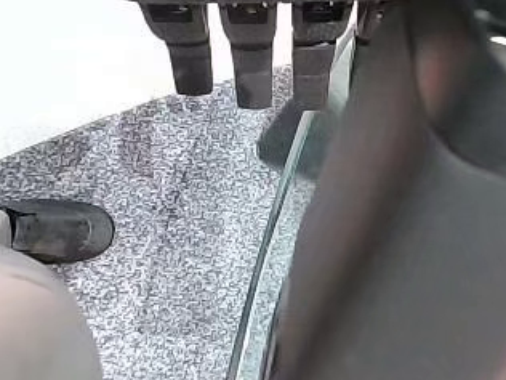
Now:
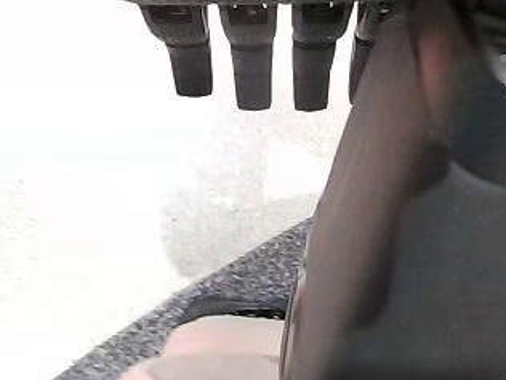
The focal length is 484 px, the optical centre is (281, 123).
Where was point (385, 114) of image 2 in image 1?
on the gripper
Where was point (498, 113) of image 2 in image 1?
on the gripper
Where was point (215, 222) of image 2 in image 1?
out of view
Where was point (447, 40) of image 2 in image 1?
on the gripper
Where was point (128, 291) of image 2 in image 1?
out of view
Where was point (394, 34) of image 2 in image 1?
on the gripper
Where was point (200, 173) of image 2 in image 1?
out of view
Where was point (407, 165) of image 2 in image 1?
on the gripper
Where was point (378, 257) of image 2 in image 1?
on the gripper
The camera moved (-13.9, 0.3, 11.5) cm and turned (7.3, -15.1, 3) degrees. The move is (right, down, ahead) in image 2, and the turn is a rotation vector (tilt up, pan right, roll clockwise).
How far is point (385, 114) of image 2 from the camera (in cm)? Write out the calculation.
In image 1: it moves with the camera, so can't triangulate
Depth by eye ≈ 6.3 cm
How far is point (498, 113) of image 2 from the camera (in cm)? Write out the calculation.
In image 1: it moves with the camera, so can't triangulate
Depth by eye ≈ 5.1 cm
